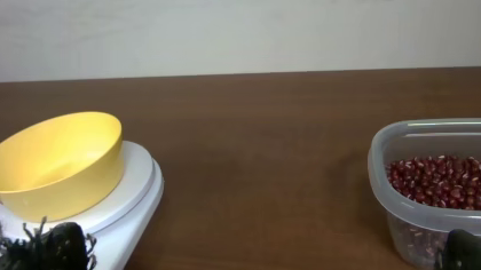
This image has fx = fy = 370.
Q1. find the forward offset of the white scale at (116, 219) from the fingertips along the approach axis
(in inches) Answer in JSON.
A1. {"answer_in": 6.9}

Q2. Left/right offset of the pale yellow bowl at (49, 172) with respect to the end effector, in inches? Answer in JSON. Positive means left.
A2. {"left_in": 8.6}

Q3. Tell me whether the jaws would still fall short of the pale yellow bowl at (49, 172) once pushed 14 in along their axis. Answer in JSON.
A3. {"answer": false}

